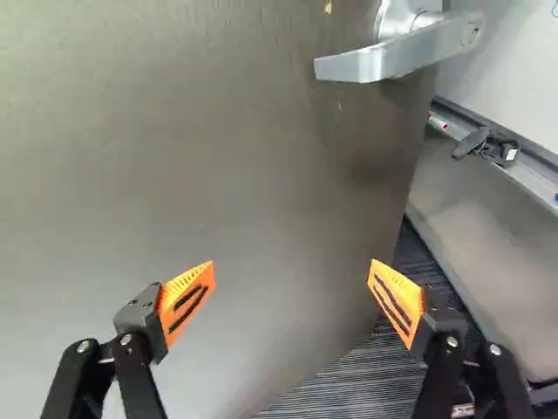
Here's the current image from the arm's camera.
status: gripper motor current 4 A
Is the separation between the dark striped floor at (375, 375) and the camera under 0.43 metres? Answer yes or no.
No
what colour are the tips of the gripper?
bright orange
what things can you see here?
there's a door with a metal handle, two gripper fingers, a dark striped floor and a whiteboard-like panel with a metal rail.
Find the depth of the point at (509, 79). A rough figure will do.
0.52 metres
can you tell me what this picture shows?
it's a close view of a brownish-grey door with a silver lever handle, with a gripper's two fingers reaching in from the bottom.
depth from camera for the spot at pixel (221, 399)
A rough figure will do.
0.49 metres
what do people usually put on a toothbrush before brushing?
toothpaste
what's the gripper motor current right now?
the gripper motor current is 4 A.
